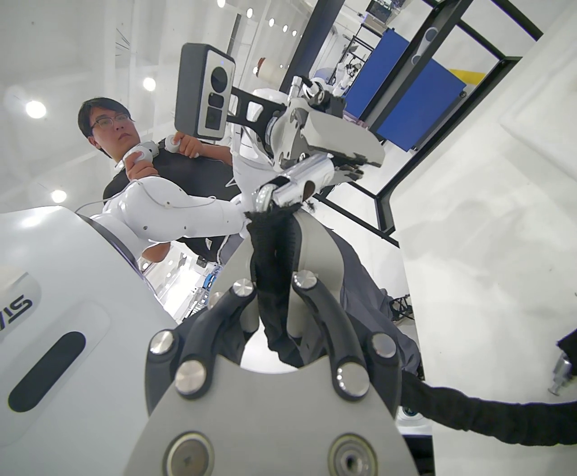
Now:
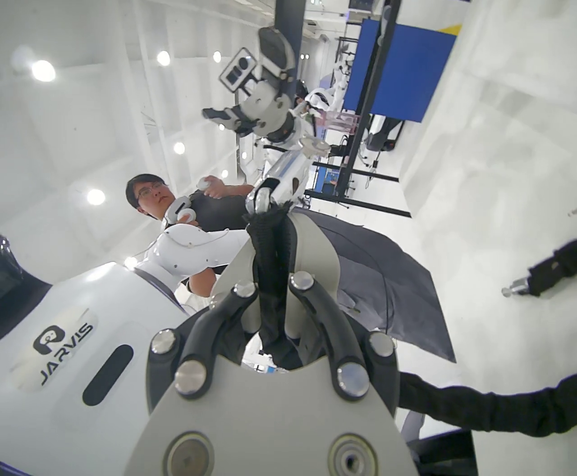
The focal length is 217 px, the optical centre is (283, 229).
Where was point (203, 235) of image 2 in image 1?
[184, 197]
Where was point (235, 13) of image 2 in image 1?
out of view
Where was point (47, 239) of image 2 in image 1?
out of view
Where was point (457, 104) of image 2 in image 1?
[476, 150]
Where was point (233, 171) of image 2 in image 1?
hidden
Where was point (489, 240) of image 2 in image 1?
[488, 289]
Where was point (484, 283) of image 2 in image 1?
[474, 326]
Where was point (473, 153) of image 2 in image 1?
[485, 202]
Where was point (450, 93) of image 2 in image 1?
[469, 135]
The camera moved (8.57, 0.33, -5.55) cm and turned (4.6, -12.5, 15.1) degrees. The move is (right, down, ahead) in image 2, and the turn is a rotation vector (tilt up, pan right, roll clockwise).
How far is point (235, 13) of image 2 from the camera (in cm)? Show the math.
Match in image 1: out of view, so can't triangulate
Depth ≈ 432.2 cm
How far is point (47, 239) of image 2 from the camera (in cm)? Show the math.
Match in image 1: out of view, so can't triangulate
Depth ≈ 235.7 cm
